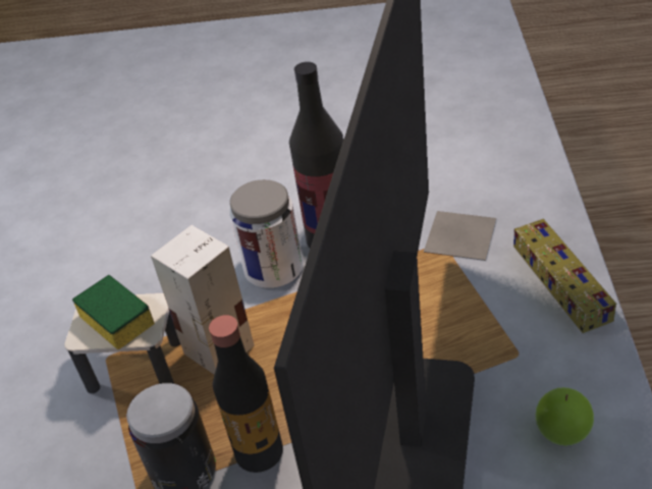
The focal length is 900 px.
What distance is the spot at [75, 274] from the camera at, in metres? roughly 1.382 m
I need to know which is nearer the camera, the sponge at [113, 312] or the tile at [460, 235]. the sponge
Does the camera see the jar at [171, 438] at a greater distance than the spot at [75, 340]? no
Pick the nearer of the spot at [176, 282] and the spot at [535, 165]. the spot at [176, 282]
I need to know if the bottle at [243, 400] is closer than 0.5 m to the camera. no
Compute the depth of the spot at [429, 409] in camera coordinates. (in metres) roughly 1.114 m
